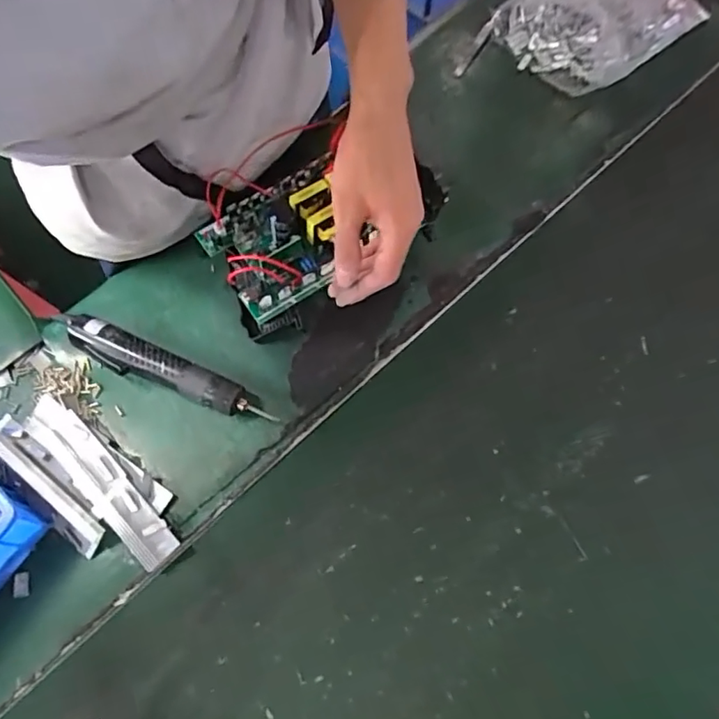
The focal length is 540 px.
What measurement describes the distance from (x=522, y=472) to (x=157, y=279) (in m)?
0.44

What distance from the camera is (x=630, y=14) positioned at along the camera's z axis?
72.8cm

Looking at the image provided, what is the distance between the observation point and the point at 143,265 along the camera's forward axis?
23.84 inches

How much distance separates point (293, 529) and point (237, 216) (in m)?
0.33

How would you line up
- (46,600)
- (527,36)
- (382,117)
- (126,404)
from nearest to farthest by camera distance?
(382,117) < (46,600) < (126,404) < (527,36)

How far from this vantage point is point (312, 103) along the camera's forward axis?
1.980ft

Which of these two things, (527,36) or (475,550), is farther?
(527,36)

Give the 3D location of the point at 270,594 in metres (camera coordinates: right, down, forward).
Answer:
(-0.084, 0.222, 0.482)

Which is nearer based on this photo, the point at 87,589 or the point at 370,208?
the point at 370,208

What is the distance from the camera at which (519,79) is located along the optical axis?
73.4 cm

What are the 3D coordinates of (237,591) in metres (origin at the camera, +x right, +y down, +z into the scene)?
(-0.115, 0.220, 0.481)

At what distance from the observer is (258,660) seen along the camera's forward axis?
0.46 metres

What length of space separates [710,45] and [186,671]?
0.92 meters

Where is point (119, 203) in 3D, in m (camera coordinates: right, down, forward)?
(-0.228, -0.145, 0.508)

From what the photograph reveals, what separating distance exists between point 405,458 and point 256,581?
7.46 inches

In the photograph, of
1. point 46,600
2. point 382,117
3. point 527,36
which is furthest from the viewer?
point 527,36

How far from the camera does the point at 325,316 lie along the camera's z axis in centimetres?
57.3

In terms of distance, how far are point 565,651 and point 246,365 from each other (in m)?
0.41

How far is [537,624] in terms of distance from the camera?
483 millimetres

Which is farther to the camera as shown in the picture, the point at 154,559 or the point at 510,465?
the point at 510,465

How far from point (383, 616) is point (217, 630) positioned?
0.15m

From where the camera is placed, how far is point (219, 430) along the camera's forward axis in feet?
1.76

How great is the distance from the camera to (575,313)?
0.63m
